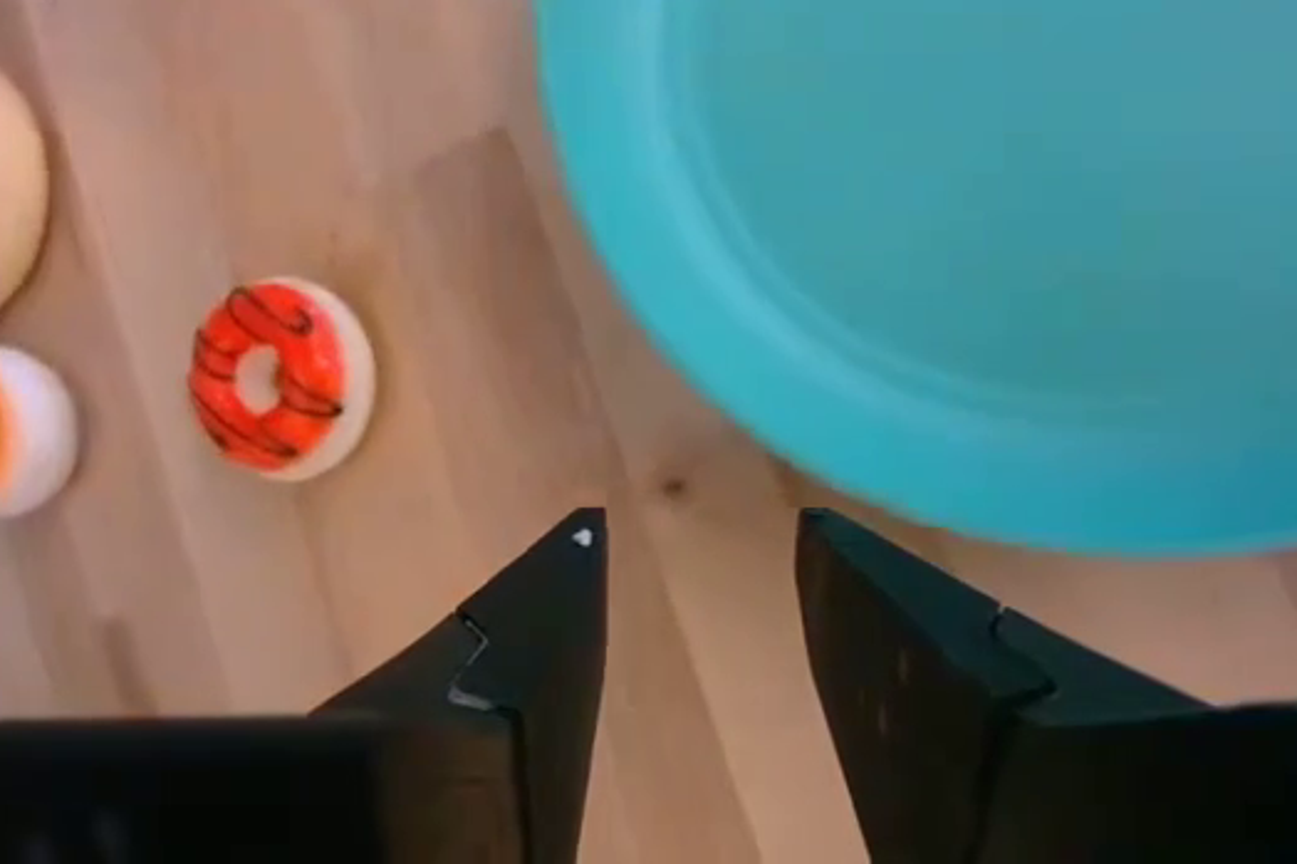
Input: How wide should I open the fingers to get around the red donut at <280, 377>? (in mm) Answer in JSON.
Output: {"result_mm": 47}
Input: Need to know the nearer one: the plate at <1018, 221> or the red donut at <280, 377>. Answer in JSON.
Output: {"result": "plate"}
